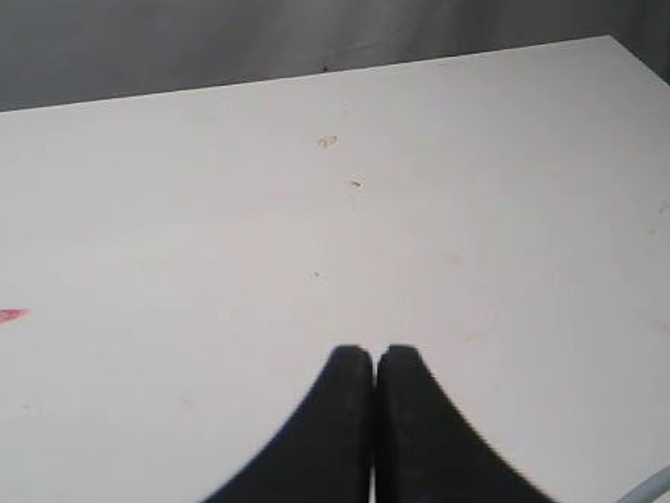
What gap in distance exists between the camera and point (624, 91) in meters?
0.589

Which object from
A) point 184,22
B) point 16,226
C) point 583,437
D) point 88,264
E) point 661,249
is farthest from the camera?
point 184,22

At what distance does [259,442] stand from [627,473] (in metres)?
0.155

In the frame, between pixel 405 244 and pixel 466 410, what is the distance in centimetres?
13.3

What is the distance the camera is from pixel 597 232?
0.442 meters

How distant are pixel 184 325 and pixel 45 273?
10.8 centimetres

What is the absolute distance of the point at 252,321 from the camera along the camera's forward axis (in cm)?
40.5

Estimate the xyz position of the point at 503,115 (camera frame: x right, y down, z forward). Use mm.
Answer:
(130, -105, 577)

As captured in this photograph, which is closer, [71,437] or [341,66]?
[71,437]

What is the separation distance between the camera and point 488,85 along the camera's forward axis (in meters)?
0.624

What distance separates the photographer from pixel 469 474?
7.8cm

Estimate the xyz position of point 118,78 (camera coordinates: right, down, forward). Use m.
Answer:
(-0.268, -0.214, 0.946)

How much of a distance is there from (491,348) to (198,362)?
0.146 meters

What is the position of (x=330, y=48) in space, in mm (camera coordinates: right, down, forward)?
(-6, -260, 960)

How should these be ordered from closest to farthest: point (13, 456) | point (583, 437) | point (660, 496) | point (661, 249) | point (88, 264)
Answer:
point (660, 496) → point (583, 437) → point (13, 456) → point (661, 249) → point (88, 264)

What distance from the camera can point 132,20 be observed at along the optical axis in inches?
35.78

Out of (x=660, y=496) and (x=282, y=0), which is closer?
(x=660, y=496)

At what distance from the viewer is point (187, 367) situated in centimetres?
38.1

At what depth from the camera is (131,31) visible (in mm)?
916

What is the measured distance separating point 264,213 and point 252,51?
517 mm

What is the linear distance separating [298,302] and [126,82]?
63.2 centimetres

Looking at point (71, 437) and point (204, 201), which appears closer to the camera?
point (71, 437)

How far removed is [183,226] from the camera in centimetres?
48.8
